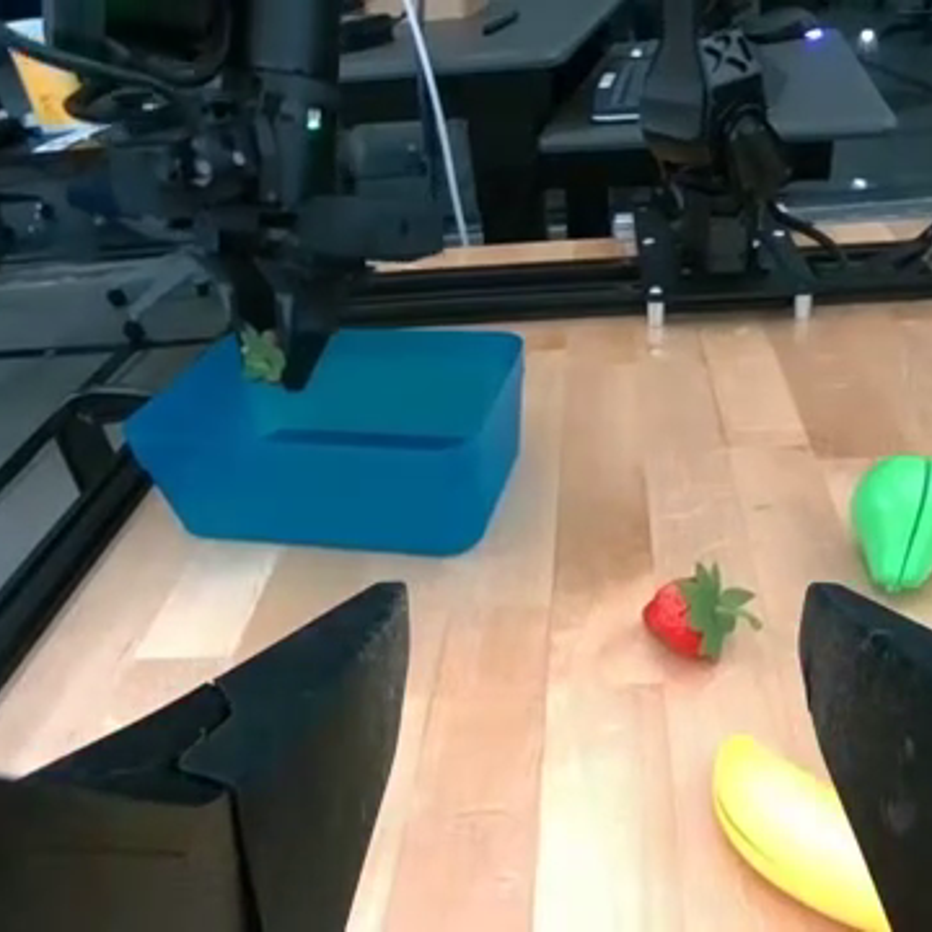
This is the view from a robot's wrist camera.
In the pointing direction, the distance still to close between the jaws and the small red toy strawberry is 19.9 cm.
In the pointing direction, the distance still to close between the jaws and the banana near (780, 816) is 10.9 cm.
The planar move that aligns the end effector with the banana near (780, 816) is 6.5 cm right and 13.1 cm down.
